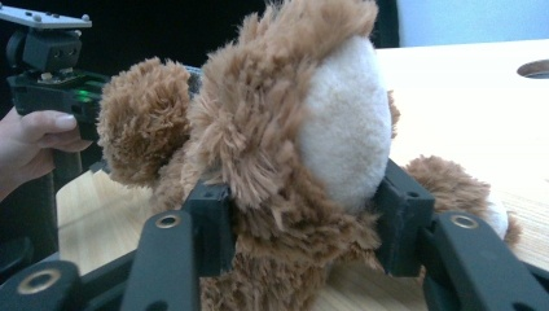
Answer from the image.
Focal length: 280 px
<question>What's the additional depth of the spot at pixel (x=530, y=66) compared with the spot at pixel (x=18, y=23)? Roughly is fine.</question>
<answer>0.08 metres</answer>
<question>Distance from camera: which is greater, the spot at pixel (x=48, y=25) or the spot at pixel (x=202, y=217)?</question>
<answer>the spot at pixel (x=48, y=25)</answer>
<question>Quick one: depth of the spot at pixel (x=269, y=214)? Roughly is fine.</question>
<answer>0.08 metres</answer>
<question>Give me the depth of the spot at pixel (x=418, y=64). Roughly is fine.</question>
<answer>0.43 metres</answer>
